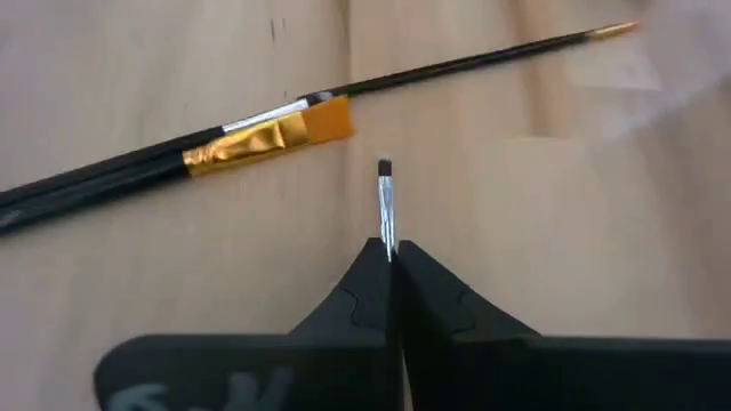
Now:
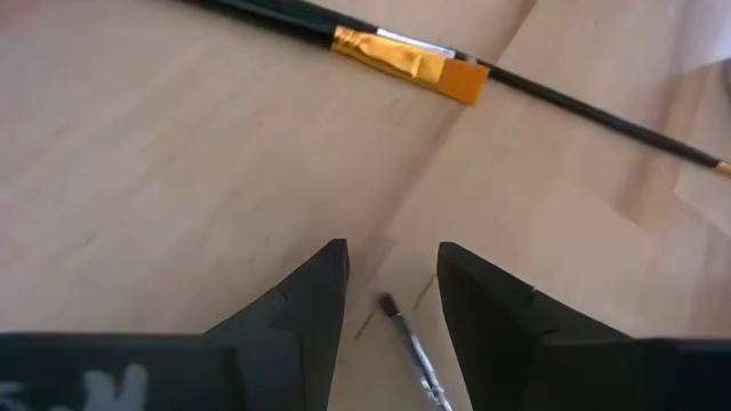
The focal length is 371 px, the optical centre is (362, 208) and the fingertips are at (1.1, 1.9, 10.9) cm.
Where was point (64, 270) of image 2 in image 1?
out of view
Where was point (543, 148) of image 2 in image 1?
[440, 127]
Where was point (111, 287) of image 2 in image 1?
out of view
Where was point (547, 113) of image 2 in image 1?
[423, 91]
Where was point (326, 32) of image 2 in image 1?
[179, 166]
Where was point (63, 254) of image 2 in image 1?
out of view
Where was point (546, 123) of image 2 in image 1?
[428, 102]
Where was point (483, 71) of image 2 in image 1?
[342, 100]
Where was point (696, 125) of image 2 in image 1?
[552, 15]
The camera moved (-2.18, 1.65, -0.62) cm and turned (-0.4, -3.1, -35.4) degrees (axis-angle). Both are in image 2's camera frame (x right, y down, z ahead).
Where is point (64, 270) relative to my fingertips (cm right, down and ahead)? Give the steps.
In image 1: out of view, so can't triangulate
Depth by eye ≈ 9.3 cm
Right of the camera = (x − centre x) × depth ÷ focal length = (64 − 362) × 9.3 ÷ 371 = -7.5 cm
Down from the camera = (y − centre y) × depth ÷ focal length = (270 − 208) × 9.3 ÷ 371 = 1.6 cm
From the fingertips = (right, down, depth) − fingertips = (-7.5, 1.6, 9.3) − (1.1, 1.9, 10.9) = (-8.6, -0.3, -1.6) cm
Between the fingers? no
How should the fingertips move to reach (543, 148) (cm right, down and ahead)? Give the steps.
In image 1: (440, 127)
Lens distortion: small
With the camera's turn undone = (440, 127) rotated by (0.4, 3.1, 35.4) degrees = (494, 190)
Disparity in x = 494 − 543 = -49 px
Pixels from centre = 494 − 362 = 132 px
Depth = (focal length × move right − pixels from centre × move ahead) ÷ disparity = (371 × (-2.18) − 132 × (-0.62)) ÷ (-49) = (-808.78 − (-81.84)) ÷ (-49) = -726.94 ÷ (-49) = 14.8 cm
Right of the camera = (x − centre x) × depth ÷ focal length = (543 − 362) × 14.8 ÷ 371 = 7.2 cm
Down from the camera = (y − centre y) × depth ÷ focal length = (148 − 208) × 14.8 ÷ 371 = -2.4 cm
From the fingertips = (right, down, depth) − fingertips = (7.2, -2.4, 14.8) − (1.1, 1.9, 10.9) = (6.1, -4.3, 3.9) cm
Between the fingers? no
